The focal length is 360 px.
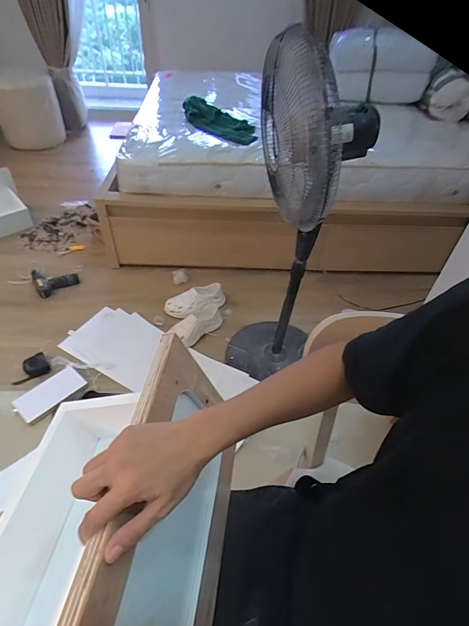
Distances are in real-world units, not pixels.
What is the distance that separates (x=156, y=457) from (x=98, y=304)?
4.784ft

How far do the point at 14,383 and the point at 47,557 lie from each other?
0.916 metres

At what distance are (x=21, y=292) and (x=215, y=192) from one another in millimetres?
999

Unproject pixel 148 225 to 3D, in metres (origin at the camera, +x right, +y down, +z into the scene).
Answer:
(-0.411, -0.422, 1.730)

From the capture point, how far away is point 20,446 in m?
1.203

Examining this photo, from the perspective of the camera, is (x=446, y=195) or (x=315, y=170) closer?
(x=315, y=170)

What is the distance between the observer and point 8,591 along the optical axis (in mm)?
542

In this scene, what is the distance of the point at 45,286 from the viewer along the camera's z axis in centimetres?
166.7

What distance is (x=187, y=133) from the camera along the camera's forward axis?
5.768 ft

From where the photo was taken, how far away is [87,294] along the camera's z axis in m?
1.704

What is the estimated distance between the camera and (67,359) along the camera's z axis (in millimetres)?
1440

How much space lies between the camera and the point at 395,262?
177.7cm

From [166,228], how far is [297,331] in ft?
2.649

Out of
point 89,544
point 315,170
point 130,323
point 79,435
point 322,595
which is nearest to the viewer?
point 89,544

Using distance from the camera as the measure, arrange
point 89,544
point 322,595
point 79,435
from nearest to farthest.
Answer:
point 89,544, point 322,595, point 79,435

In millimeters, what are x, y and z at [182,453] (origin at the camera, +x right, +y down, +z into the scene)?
(-52, 140, 358)

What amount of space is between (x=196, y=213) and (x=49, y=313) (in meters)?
0.799

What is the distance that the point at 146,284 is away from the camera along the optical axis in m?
1.742

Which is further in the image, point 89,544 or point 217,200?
point 217,200

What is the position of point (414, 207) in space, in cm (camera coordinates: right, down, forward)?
(78.9, -46.1, 158.1)

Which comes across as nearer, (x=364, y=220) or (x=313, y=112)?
(x=313, y=112)

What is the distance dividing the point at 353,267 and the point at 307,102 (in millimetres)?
1258

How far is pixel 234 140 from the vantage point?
1614 mm
